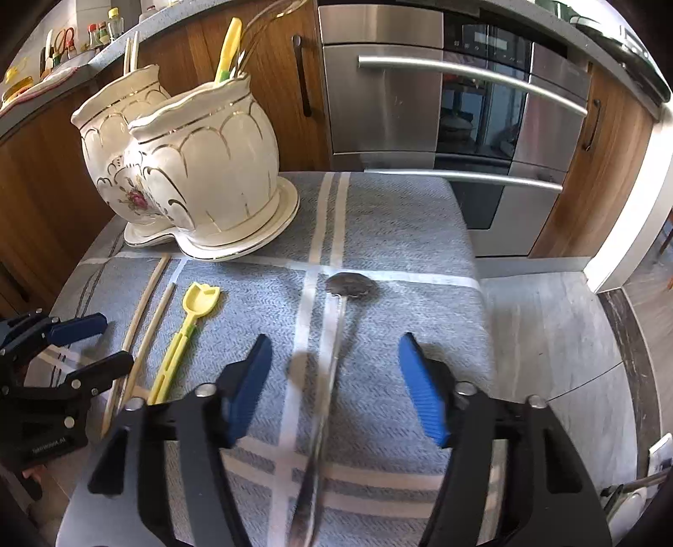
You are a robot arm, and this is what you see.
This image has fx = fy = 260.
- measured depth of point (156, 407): 2.6in
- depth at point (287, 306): 6.0in
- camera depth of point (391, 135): 16.4in
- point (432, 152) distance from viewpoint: 17.2in
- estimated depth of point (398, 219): 7.5in
